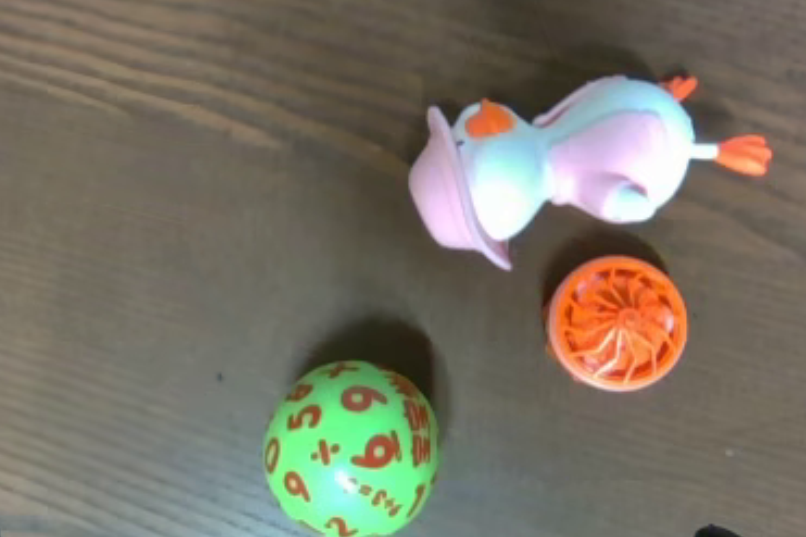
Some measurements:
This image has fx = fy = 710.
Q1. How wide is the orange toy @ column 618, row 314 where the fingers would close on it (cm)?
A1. 5.2 centimetres

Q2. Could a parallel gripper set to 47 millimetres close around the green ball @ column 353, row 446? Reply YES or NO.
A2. NO

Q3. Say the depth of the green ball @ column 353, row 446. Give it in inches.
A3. 9.3 inches

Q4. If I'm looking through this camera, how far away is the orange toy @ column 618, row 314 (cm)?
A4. 26.9 centimetres

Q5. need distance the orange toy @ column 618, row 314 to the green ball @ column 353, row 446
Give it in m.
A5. 0.116 metres

